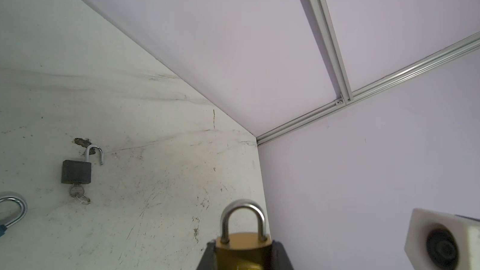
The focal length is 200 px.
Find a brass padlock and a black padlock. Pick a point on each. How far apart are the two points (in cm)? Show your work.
Brass padlock: pixel (242, 249), depth ≈ 8.4 cm
Black padlock: pixel (76, 171), depth ≈ 27.9 cm
Gap in the image plane ≈ 23.2 cm
Depth gap = 27.9 − 8.4 = 19.5 cm
Total distance = √(gap in the image plane² + depth gap²) = √(23.2² + 19.5²) = 30.3 cm
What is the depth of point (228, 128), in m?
0.701
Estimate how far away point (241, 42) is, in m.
0.531
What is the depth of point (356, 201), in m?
0.656
